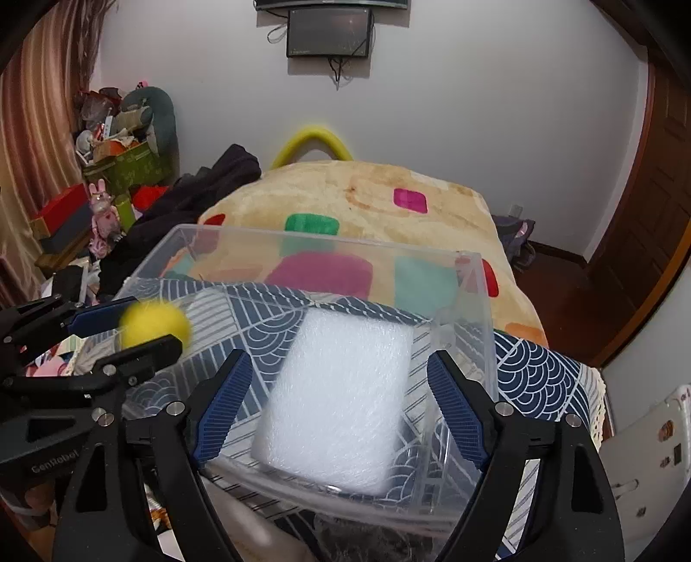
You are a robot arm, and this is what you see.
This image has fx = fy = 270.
> State how much farther from the camera the white foam block at pixel (341, 398) is than the spot at pixel (323, 492).
1.3 in
> Find the distance between the spot at pixel (239, 213) and the spot at pixel (323, 492).
20.0 in
> I need to know: is the spot at pixel (217, 85) over 70 in from the camera?
no
> the depth at the spot at pixel (414, 483)?
5.0 in
> How much distance lies between the spot at pixel (283, 297) and the white foam block at pixel (341, 398), point to point?
4.9 in
> What's the camera depth reading for the spot at pixel (283, 297)?
9.6 in
> The spot at pixel (177, 109) to the spot at pixel (414, 483), how far?
74.4 in
> For the spot at pixel (177, 109) and the spot at pixel (337, 393), how much farther from the camera is the first?
39.2 in
